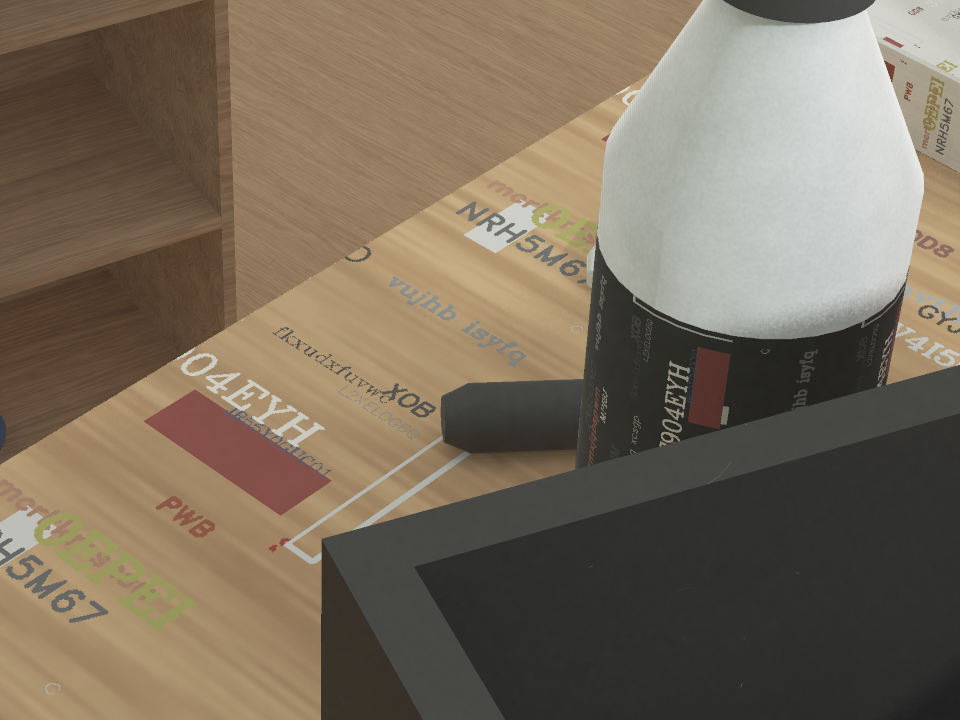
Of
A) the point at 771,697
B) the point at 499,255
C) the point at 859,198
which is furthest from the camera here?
the point at 499,255

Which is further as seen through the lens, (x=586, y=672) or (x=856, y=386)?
(x=856, y=386)

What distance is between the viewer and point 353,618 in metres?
0.26

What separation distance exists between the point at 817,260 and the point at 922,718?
99mm

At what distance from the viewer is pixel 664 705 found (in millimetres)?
298

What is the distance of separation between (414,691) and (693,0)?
2271 mm

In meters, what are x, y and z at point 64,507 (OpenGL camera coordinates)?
(-0.091, -0.032, -0.514)

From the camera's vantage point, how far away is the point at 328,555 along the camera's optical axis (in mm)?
264

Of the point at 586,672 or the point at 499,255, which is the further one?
the point at 499,255

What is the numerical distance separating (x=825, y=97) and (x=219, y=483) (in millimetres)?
188

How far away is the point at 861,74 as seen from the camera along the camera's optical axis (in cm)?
39.5

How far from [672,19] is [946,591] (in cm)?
216.8

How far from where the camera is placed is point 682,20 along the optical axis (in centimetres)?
243.8

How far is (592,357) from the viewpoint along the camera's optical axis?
440mm

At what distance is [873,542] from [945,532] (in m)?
0.01

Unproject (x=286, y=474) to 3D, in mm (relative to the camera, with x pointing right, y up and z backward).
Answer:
(-43, -26, -525)

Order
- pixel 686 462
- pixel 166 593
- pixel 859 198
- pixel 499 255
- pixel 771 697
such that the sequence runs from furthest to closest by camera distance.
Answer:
pixel 499 255 > pixel 166 593 > pixel 859 198 > pixel 771 697 > pixel 686 462

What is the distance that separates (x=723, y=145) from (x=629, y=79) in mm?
1969

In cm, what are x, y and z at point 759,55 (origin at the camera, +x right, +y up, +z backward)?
(4.6, 5.0, -39.0)

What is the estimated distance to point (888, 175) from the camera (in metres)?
0.40

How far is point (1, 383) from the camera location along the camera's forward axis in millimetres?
1928

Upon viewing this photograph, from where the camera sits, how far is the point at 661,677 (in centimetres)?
29.4

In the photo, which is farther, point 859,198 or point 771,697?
point 859,198
